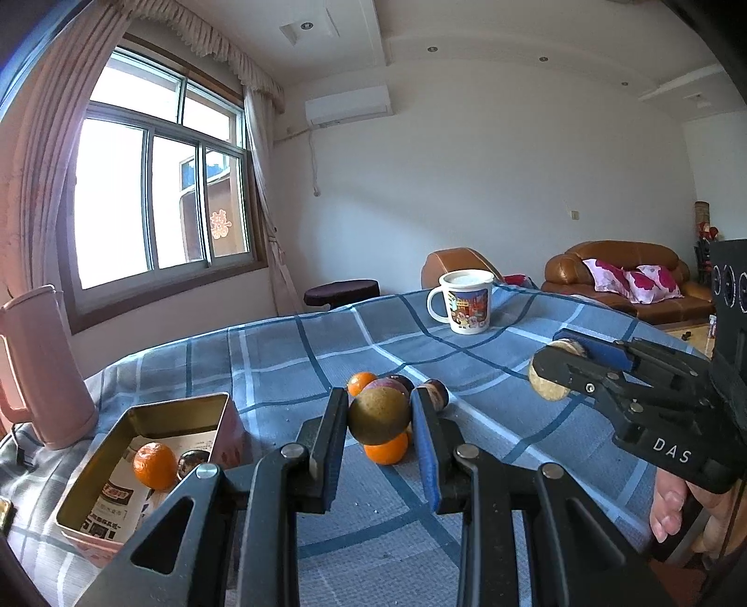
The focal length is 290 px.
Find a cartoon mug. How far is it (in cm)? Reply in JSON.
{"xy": [467, 301], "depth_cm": 46.4}
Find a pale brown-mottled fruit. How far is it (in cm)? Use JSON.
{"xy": [549, 390], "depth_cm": 14.4}
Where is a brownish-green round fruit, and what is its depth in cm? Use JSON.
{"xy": [378, 417], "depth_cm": 10.7}
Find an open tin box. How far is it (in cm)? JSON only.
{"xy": [177, 415], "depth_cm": 25.7}
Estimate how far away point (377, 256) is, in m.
2.62
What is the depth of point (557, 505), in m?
0.05
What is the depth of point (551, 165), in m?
2.11
